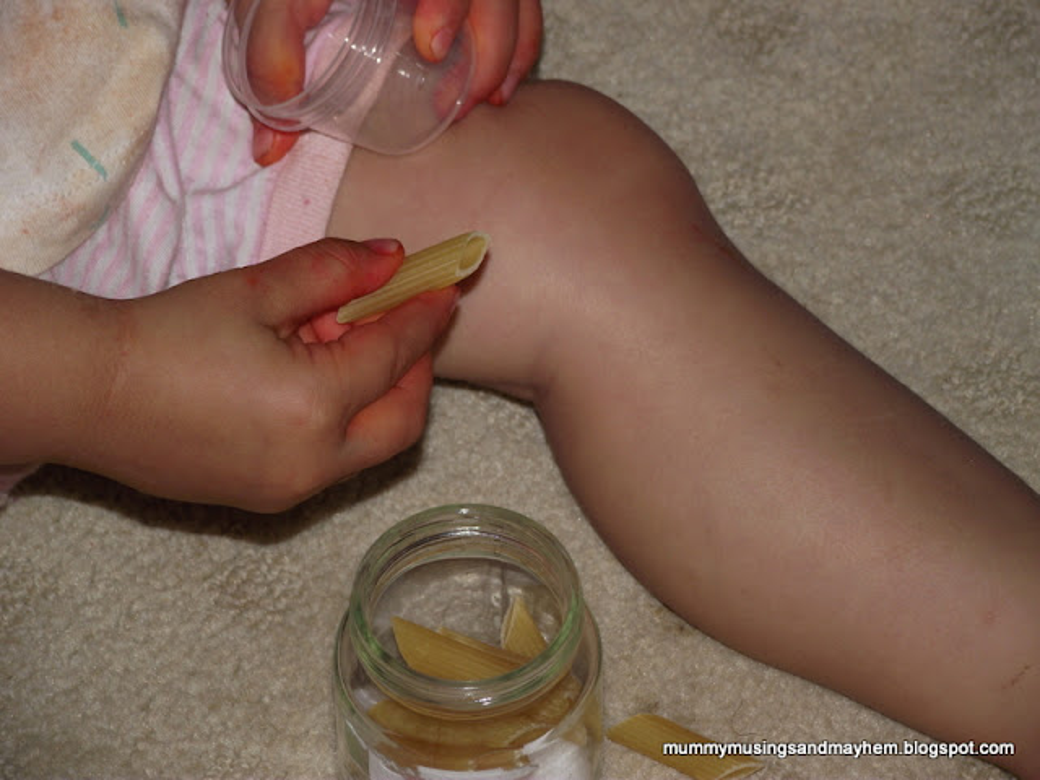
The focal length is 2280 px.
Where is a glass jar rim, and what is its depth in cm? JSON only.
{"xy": [446, 546], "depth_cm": 57.8}
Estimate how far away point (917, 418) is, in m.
0.58
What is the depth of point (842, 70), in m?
0.71
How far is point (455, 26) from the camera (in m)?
0.58
